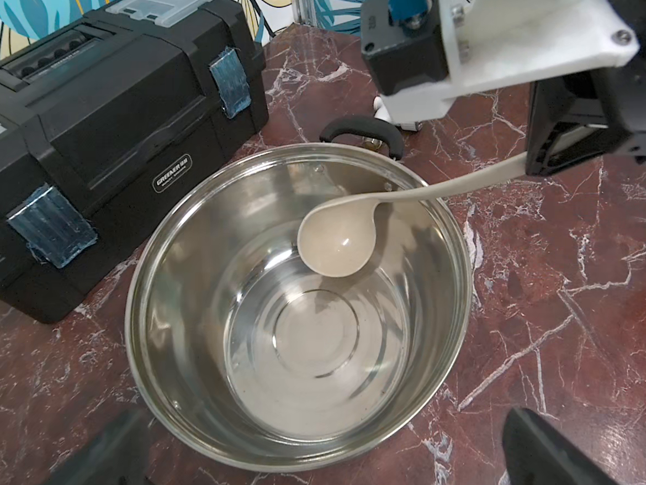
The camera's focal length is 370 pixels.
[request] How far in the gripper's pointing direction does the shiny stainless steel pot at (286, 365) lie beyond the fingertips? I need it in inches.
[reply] 7.7 inches
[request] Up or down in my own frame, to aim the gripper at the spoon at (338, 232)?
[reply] down
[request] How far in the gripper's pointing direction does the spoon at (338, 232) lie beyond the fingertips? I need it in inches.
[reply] 10.8 inches
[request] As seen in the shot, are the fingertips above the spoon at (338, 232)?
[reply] no
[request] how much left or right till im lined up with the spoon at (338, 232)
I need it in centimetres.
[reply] right 1.4 centimetres
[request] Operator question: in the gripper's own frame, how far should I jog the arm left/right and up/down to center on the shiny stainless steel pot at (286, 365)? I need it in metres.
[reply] left 0.036 metres, down 0.197 metres
